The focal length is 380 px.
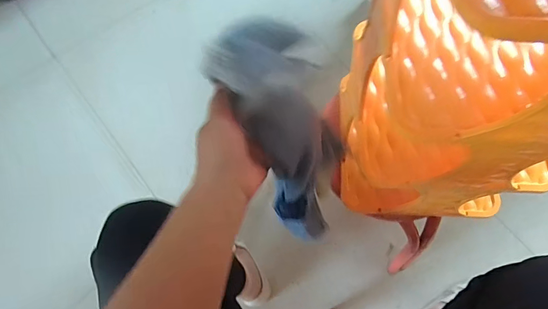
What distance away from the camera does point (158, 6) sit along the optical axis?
42.62 inches

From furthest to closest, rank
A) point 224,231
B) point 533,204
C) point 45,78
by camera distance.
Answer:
point 45,78 > point 533,204 > point 224,231

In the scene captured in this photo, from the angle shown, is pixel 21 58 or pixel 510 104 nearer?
pixel 510 104

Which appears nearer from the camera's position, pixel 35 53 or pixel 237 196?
pixel 237 196

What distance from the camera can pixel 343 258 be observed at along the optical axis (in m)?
0.817

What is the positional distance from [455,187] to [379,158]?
0.095m

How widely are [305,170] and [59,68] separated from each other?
0.930 metres

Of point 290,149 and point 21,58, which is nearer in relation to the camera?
point 290,149

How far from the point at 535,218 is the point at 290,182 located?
33.73 inches

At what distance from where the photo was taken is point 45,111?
1.019m

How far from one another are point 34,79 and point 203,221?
3.198 feet

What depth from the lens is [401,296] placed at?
0.829 meters

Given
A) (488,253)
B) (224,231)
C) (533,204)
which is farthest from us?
(533,204)

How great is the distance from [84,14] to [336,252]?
922mm

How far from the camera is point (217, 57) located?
1.127ft

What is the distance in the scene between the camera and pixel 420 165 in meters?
0.469

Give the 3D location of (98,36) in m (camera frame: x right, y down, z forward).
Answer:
(-0.472, -0.317, 1.049)

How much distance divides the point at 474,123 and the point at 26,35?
118.4 centimetres

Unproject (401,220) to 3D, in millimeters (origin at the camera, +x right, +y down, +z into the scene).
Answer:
(215, 112, 625)

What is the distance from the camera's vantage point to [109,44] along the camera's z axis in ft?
3.413

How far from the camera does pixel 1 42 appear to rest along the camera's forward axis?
1.092 meters

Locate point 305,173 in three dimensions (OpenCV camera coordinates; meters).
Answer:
(0.034, 0.019, 0.393)

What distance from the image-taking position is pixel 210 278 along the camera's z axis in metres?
0.318
